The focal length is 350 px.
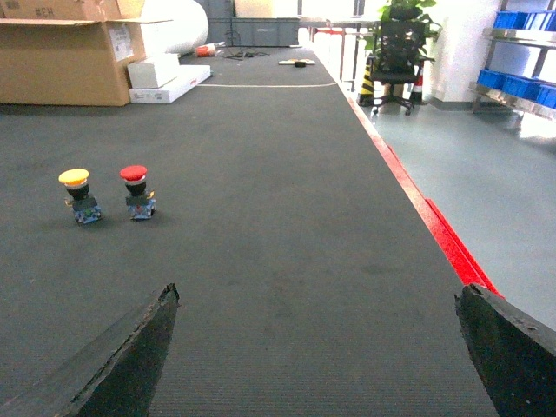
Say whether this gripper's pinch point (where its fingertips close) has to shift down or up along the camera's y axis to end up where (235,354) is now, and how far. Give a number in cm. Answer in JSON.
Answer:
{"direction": "down", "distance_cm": 11.1}

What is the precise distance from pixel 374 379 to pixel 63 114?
1.152 metres

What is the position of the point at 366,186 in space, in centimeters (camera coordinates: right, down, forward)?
(15.5, -5.5, 66.1)

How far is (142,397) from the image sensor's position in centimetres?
8.2

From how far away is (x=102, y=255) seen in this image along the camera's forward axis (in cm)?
46.4

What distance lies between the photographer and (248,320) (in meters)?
0.373

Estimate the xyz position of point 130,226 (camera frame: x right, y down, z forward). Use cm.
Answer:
(-23.1, 1.6, 52.5)

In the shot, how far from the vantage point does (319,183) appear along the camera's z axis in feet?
2.198

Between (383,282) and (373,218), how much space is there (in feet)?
0.510

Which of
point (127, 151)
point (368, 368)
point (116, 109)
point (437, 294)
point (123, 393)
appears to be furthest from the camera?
point (116, 109)

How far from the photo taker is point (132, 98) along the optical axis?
3.838 ft

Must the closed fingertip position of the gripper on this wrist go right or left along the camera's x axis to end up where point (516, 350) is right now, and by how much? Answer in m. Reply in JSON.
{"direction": "right", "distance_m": 0.044}

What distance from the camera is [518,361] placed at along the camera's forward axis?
3.10 inches

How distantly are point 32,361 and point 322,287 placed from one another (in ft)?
0.986

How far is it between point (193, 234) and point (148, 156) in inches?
13.97

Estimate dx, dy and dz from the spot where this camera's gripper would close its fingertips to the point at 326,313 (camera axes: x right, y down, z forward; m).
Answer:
(0.037, 0.084, 0.281)

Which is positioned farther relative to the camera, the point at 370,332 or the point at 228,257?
the point at 228,257

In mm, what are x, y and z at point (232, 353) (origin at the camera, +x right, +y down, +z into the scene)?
(-50, 134, 339)

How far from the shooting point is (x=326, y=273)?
439mm

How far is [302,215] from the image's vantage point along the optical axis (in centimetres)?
56.4

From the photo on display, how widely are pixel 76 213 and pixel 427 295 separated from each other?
0.495m

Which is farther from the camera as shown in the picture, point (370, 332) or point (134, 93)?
point (134, 93)

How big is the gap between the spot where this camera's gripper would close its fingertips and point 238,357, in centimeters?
26.6

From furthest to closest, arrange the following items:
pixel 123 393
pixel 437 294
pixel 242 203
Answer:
pixel 242 203
pixel 437 294
pixel 123 393

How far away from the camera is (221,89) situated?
1.360 metres

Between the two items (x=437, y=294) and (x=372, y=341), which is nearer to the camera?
(x=372, y=341)

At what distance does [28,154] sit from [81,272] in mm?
521
